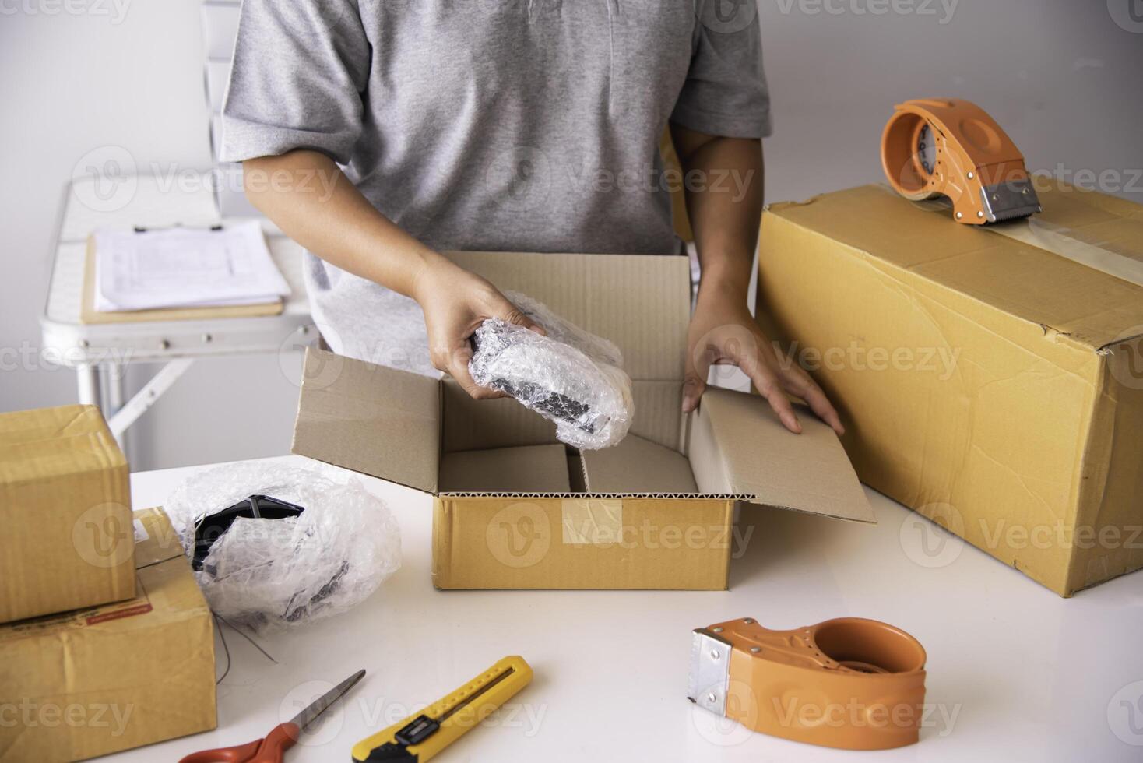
| depth to the orange tape dispenser located at 813,681 | 3.3 ft |
| camera range to the clipboard located at 159,313 | 6.0 ft |
| the bubble wrap wrapped item located at 288,545 distance to camera | 3.7 ft |
| the spot at 1000,577 observed depth | 4.0 ft |
| the brown cardboard box located at 558,486 z-depth | 4.3 ft |
| viewer distance to the spot at 450,326 | 4.0 ft |
